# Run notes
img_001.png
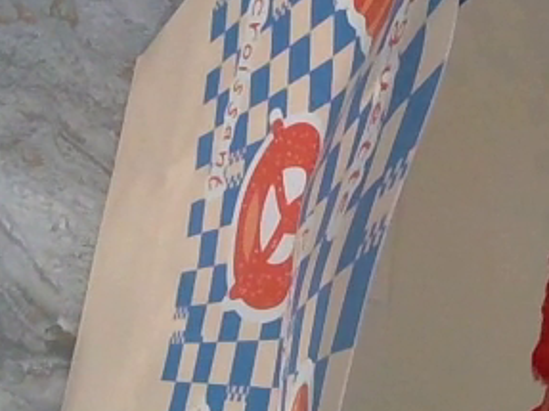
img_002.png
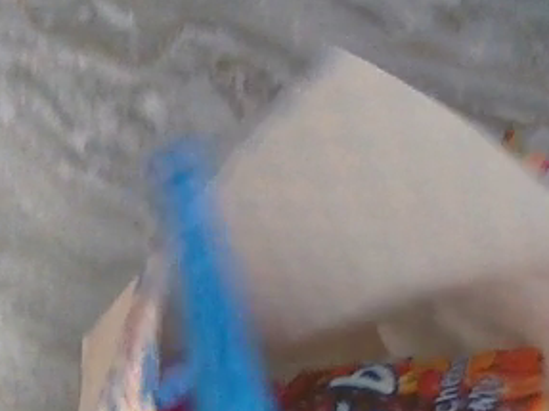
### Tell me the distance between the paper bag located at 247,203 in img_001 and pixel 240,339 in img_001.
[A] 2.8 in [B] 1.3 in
B

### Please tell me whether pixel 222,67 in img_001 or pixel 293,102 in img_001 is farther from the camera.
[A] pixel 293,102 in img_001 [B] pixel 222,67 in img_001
B

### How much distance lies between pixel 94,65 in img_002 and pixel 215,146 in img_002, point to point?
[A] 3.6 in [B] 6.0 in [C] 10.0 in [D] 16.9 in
A

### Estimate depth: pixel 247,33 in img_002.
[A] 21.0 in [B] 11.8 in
A

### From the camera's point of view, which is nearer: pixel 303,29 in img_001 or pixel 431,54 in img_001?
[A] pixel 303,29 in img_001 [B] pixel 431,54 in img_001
B

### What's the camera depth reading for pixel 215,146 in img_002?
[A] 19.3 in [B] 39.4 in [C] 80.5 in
A

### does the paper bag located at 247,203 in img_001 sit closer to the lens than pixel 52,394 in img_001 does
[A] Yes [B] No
A

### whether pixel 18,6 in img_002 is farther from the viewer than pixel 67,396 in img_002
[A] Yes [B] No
A

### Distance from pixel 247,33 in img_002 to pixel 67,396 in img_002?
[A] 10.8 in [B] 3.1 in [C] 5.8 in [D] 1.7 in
A

